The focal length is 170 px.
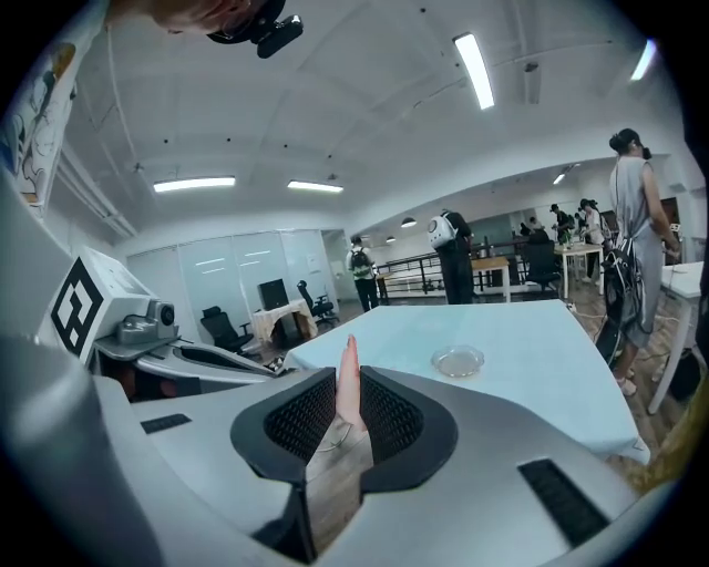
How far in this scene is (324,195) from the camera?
416.6 centimetres

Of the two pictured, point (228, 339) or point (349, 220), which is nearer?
point (228, 339)

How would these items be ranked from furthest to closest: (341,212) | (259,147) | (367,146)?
(341,212)
(367,146)
(259,147)

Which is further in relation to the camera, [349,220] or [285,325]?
[349,220]

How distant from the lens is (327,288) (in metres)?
4.079

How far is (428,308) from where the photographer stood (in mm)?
979

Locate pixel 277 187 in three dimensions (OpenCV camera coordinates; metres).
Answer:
(-1.754, -2.280, 3.415)

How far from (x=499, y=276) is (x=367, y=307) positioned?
294.9 centimetres

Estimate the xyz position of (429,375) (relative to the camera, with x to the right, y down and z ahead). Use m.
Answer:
(0.222, 0.264, 0.427)

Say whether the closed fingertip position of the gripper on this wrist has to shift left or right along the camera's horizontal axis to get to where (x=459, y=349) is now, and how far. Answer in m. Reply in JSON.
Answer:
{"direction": "right", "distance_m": 0.349}

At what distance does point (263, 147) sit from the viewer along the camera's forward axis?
2.246 m

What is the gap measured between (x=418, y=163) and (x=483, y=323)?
11.505 feet

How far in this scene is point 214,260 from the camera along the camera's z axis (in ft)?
8.651

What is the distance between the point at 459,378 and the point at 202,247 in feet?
12.778

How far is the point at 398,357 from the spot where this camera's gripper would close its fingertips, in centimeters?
54.1

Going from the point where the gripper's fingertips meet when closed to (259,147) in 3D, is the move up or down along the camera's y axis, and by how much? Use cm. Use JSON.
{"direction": "up", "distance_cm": 244.5}

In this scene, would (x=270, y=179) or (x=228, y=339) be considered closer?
(x=228, y=339)

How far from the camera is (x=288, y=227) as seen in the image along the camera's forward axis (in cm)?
358.0

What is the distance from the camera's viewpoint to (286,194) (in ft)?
11.667

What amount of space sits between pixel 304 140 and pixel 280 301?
290.4 cm

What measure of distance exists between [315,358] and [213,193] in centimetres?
394.6

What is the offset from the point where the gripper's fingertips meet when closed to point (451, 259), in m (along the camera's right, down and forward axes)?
(1.226, -0.366, 1.778)

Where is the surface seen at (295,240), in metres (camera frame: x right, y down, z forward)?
(-1.312, -1.013, 3.664)

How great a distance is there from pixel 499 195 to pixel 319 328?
20.412ft

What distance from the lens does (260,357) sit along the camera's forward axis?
2490 millimetres

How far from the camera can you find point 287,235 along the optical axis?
3565 millimetres

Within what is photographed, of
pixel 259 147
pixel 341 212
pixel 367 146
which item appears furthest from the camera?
pixel 341 212
